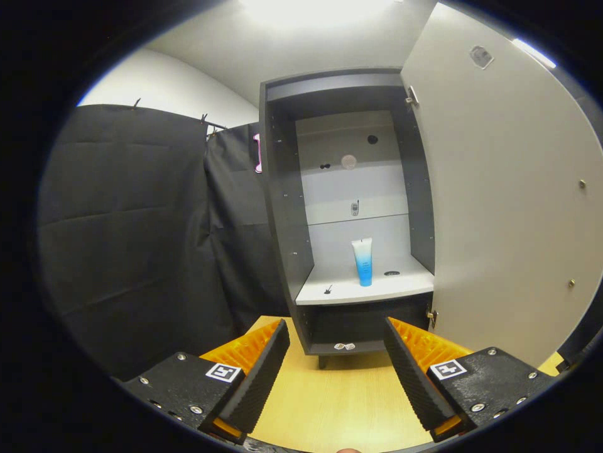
the surface at (379, 279) distance from lens (cm): 47.2
pixel of the slim tube: (362, 261)
dark cabinet pixel: (283, 208)
